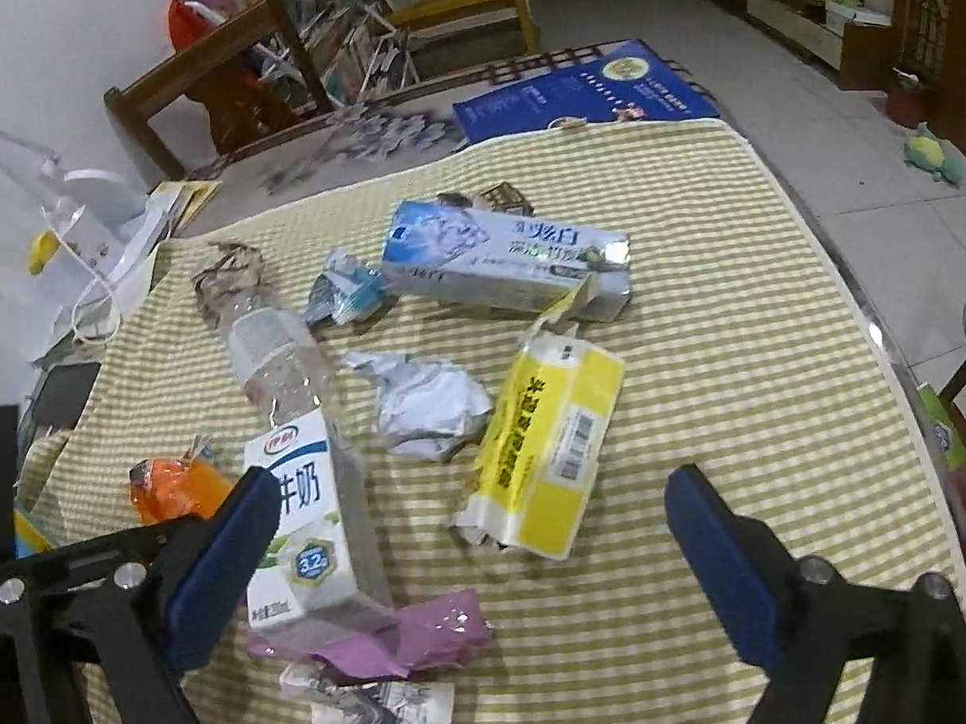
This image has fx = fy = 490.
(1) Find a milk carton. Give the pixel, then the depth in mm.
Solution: (302,524), 187 millimetres
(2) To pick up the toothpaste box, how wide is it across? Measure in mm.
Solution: 58 millimetres
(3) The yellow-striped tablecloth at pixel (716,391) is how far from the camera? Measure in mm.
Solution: 258 millimetres
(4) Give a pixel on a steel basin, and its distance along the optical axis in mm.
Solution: I don't see any steel basin in this image.
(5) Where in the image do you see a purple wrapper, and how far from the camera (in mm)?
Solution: (393,636), 176 millimetres
